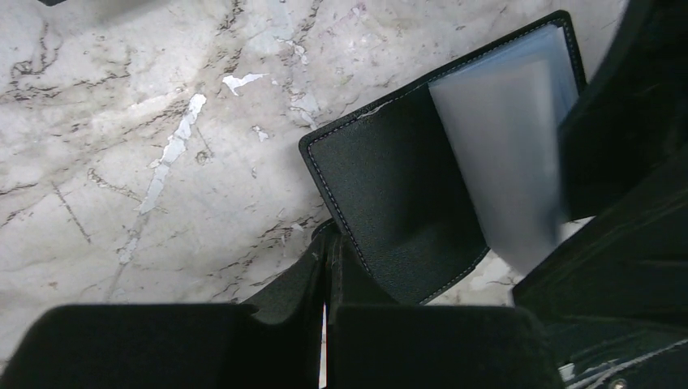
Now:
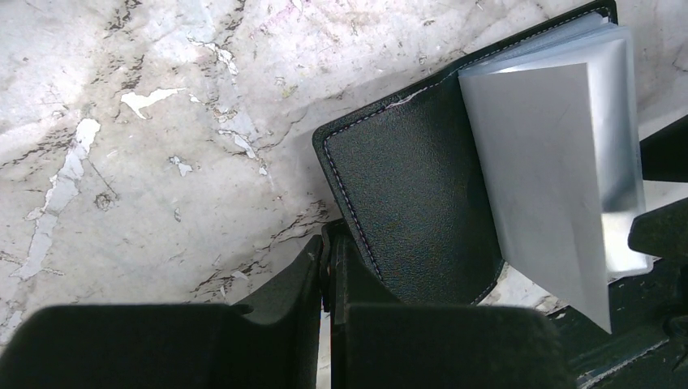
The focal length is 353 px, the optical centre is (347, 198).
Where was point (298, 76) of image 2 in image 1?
[353, 67]
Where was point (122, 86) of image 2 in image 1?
[224, 70]
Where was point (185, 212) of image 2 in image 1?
[260, 171]
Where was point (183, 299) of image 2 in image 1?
[252, 243]
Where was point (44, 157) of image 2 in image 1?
[166, 121]
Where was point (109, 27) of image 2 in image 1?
[220, 27]
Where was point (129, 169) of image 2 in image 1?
[223, 134]
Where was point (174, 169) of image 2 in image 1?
[254, 136]
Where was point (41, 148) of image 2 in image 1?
[165, 114]
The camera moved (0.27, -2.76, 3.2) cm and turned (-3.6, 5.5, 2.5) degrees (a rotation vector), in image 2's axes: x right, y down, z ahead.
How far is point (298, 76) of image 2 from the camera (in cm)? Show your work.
Same point in image 1: (353, 67)
Lens distortion: small
Without the rotation = (353, 67) rotated by (3.6, -5.5, -2.5) degrees = (312, 41)
Shift in y = 41 - 76 = -35 px
Pixels from centre = 41 - 198 = -157 px
Depth = (focal length × move down - pixels from centre × move ahead) / shift = (353 × (-2.76) - (-157) × 3.2) / (-35) = (-974.28 - (-502.4)) / (-35) = -471.88 / (-35) = 13.5 cm
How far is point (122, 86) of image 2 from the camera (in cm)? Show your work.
Same point in image 1: (224, 70)
Lens distortion: small
Without the rotation = (224, 70) rotated by (3.6, -5.5, -2.5) degrees = (174, 45)
Shift in x = 174 - 122 = 52 px
Pixels from centre = 174 - 347 = -173 px
Depth = (focal length × move right - pixels from centre × move ahead) / shift = (353 × 0.27 - (-173) × 3.2) / 52 = (95.31 - (-553.6)) / 52 = 648.91 / 52 = 12.5 cm
